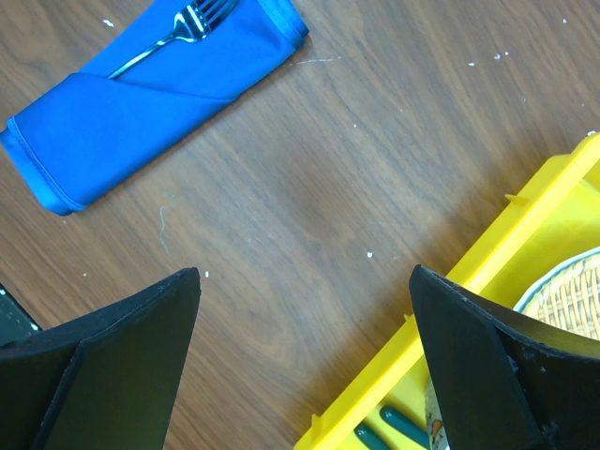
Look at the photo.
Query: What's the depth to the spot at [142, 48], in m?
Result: 0.274
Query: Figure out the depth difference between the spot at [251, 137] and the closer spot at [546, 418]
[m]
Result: 0.229
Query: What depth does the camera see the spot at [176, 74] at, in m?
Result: 0.274
